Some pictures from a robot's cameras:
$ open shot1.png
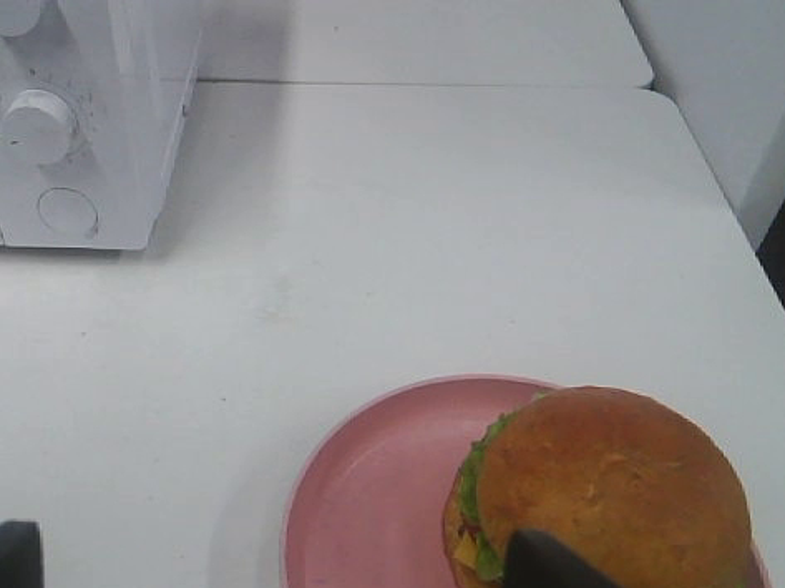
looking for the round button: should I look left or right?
left
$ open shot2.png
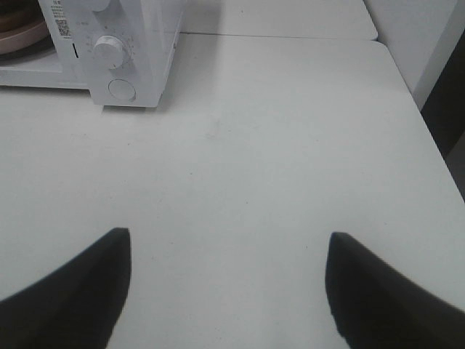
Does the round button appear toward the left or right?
left
